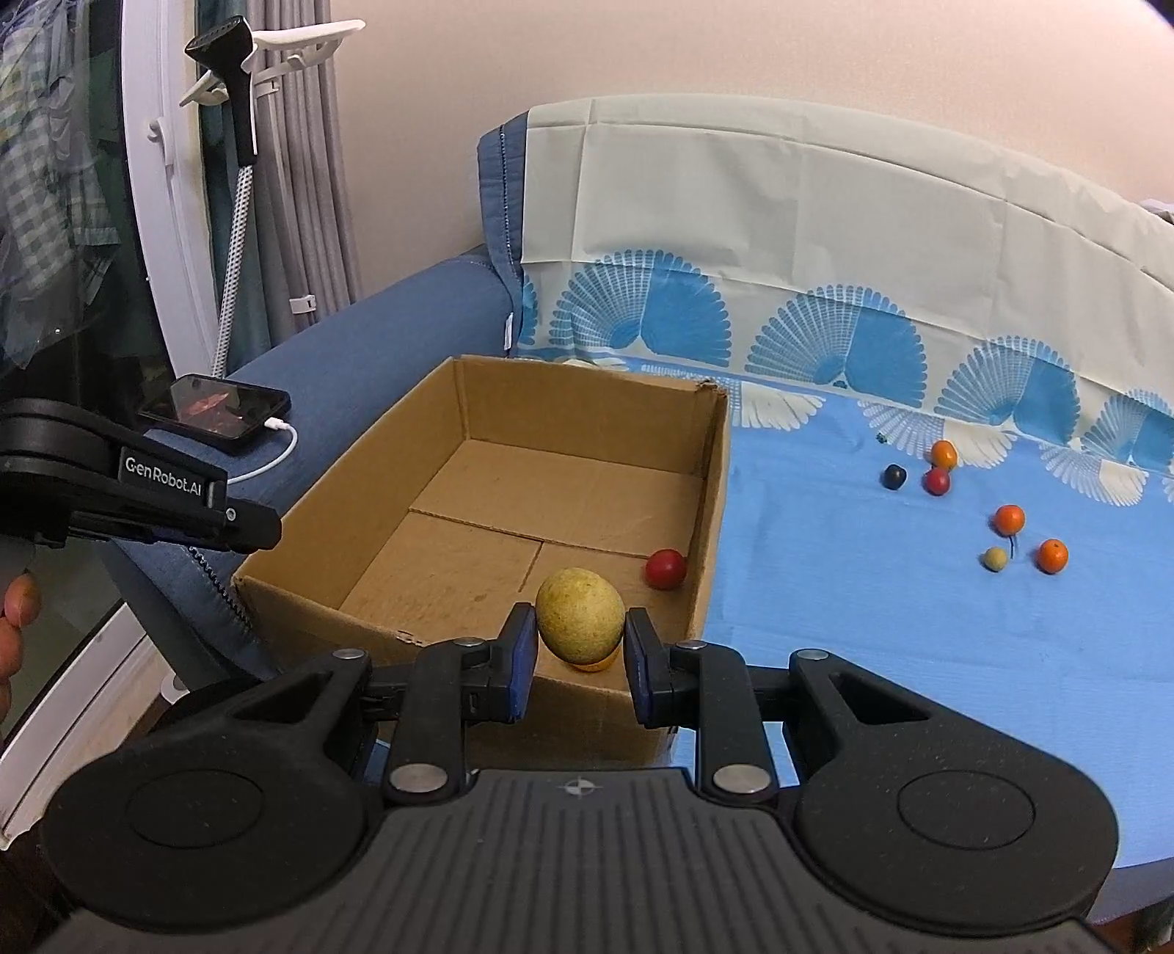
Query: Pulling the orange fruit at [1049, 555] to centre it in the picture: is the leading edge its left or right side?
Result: left
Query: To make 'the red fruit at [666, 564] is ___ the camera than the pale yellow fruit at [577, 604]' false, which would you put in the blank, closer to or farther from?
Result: closer to
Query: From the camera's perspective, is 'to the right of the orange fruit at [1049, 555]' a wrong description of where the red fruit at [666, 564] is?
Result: yes
